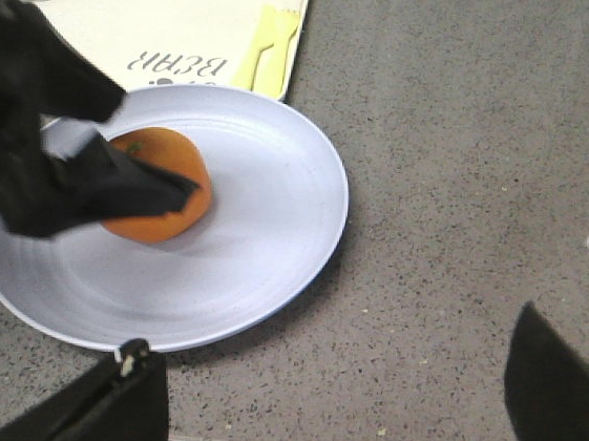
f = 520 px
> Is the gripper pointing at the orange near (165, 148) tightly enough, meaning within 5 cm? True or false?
false
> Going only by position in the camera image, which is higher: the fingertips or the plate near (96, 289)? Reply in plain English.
The plate near (96, 289) is higher in the camera image.
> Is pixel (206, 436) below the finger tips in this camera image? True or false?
True.
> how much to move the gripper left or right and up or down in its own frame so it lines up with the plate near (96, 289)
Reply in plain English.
To line the gripper up with the plate near (96, 289) in its own frame, it should move 14.2 cm left and 7.4 cm down.
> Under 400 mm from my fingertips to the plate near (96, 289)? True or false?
true
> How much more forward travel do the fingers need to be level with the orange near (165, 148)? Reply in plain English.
The approach-axis offset between the TCP and the orange near (165, 148) is 20.7 cm.
